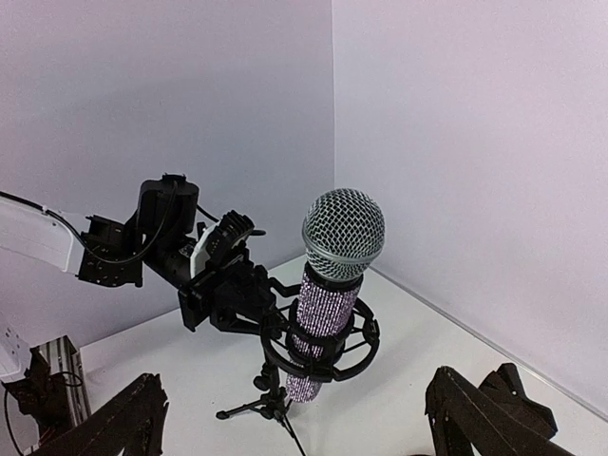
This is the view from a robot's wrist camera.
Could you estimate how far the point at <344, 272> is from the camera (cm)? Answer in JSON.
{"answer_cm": 19.3}

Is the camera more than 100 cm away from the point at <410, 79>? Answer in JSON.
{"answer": false}

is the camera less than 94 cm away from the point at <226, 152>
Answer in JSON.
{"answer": true}

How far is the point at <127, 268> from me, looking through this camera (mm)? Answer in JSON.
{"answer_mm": 338}

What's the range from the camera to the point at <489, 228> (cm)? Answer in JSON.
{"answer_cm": 52.9}

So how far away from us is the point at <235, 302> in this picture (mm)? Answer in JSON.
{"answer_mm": 320}

